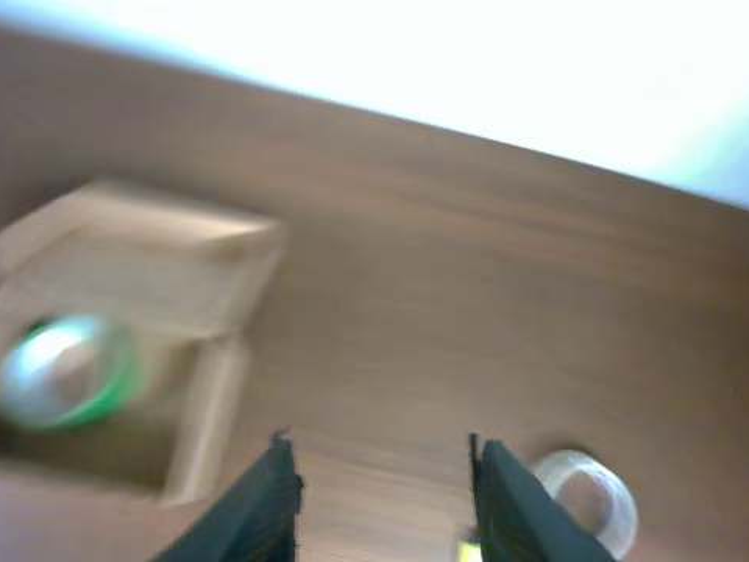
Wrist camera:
### Do we move right or left to line up with the container located at (212,397)?
Left

### Compute the distance along the gripper's forward axis from the finger tips to the container located at (212,397).
About 0.268 m

